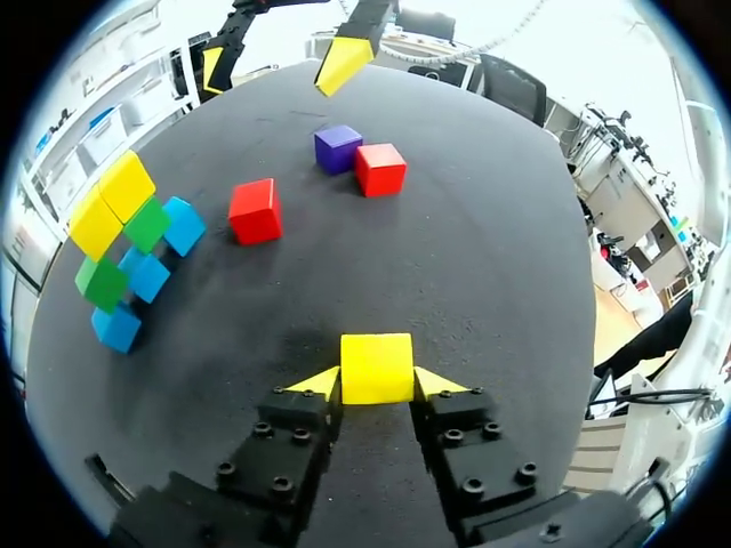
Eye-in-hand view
What's the camera's distance to pixel (247, 156)? Give it in cm. Digits only. Answer: 19.9
Find the depth of pixel (496, 114). Give it in cm. Digits only. Answer: 34.2
Tell me if pixel (482, 289) is beyond 8 cm from the camera. Yes or no? Answer: yes
Looking at this photo, is pixel (213, 291) or pixel (440, 158) farther from where the picture was taken? Answer: pixel (440, 158)
